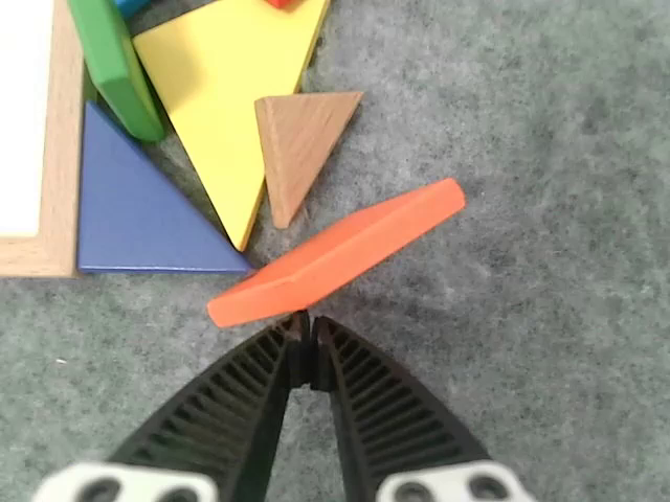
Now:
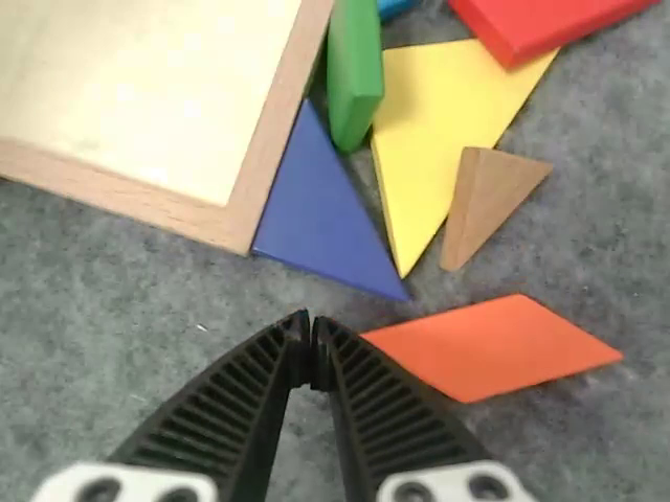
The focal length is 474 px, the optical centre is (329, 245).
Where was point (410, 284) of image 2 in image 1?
[255, 253]
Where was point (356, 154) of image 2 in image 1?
[164, 140]
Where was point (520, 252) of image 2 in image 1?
[359, 187]
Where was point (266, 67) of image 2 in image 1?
[40, 80]
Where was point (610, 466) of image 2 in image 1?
[499, 368]
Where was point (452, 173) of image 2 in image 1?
[263, 129]
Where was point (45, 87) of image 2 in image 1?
out of view
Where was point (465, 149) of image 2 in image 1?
[255, 102]
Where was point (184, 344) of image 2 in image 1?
[49, 382]
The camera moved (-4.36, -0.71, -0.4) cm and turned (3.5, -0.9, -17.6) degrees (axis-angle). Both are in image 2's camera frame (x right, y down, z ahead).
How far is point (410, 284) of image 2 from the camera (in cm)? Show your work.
Same point in image 1: (255, 253)
Lens distortion: small
Without the rotation = (255, 253) rotated by (-3.5, 0.9, 17.6) degrees = (259, 260)
Disparity in x = 259 − 410 = -151 px
Pixels from centre = 259 − 329 = -70 px
Depth = (focal length × move right − pixels from centre × move ahead) / disparity = (474 × (-4.36) − (-70) × (-0.4)) / (-151) = (-2066.64 − 28) / (-151) = -2094.64 / (-151) = 13.9 cm
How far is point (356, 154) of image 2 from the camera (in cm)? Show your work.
Same point in image 1: (164, 140)
Lens distortion: small
Without the rotation = (164, 140) rotated by (-3.5, 0.9, 17.6) degrees = (209, 127)
Disparity in x = 209 − 356 = -147 px
Pixels from centre = 209 − 329 = -120 px
Depth = (focal length × move right − pixels from centre × move ahead) / disparity = (474 × (-4.36) − (-120) × (-0.4)) / (-147) = (-2066.64 − 48) / (-147) = -2114.64 / (-147) = 14.4 cm
